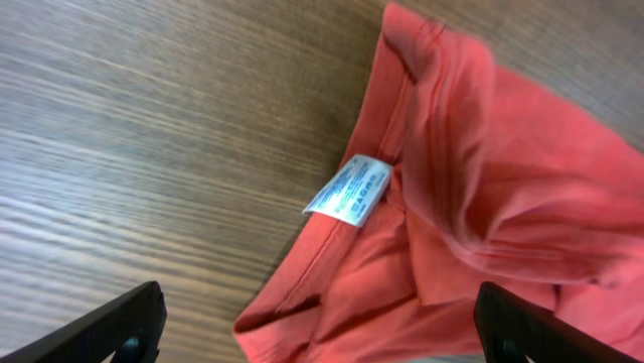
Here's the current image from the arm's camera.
The red cloth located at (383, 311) left of the gripper? Answer: no
How far is the red cloth in front of your fingers, counting only the direction they point (centimeters)? Reply in plain English. Answer: The red cloth is 5.3 centimetres ahead.
Teleop check: in the wrist view, should I jog up or down to line up with the red cloth, and how far (centimeters)? Reply in plain English. Answer: Just 6.3 centimetres down.
